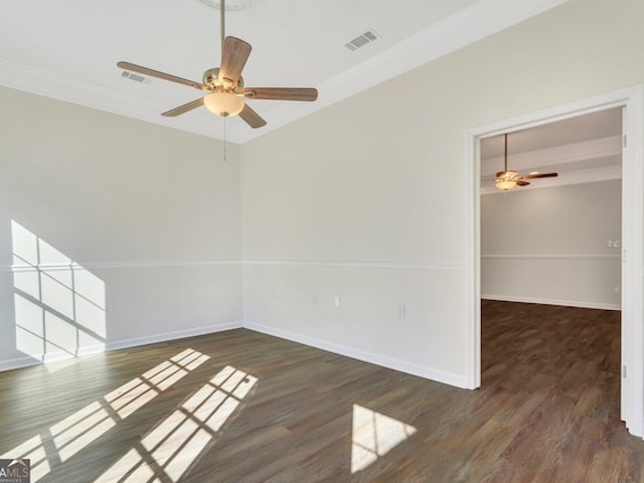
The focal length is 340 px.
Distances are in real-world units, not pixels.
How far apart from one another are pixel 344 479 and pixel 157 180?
402cm

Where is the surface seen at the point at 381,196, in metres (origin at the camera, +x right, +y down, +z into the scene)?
(0.60, -0.46, 3.41)

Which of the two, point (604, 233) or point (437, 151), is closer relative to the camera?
point (437, 151)

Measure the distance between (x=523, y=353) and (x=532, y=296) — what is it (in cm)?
400

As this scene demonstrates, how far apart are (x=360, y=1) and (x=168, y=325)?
4.17m

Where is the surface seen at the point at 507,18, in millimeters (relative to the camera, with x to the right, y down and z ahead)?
(1392, -1673, 2543)

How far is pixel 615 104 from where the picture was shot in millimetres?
2155

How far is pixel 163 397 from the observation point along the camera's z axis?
2.68 meters

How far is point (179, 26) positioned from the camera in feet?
9.20

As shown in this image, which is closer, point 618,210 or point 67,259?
point 67,259

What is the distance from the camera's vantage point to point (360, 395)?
270 cm

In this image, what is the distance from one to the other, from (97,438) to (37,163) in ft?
9.77

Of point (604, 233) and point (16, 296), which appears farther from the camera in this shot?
point (604, 233)

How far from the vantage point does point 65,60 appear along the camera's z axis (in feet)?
10.8

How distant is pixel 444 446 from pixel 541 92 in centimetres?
248

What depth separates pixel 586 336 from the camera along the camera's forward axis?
4307 millimetres

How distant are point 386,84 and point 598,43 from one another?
5.42ft

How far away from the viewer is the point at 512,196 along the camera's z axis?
7.29m

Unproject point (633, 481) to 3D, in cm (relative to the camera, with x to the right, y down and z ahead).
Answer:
(154, 119, 168)

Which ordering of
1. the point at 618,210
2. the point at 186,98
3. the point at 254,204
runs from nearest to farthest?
the point at 186,98 < the point at 254,204 < the point at 618,210

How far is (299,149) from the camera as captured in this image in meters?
4.29

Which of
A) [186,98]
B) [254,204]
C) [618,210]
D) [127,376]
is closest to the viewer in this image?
[127,376]

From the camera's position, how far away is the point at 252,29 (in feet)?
9.38
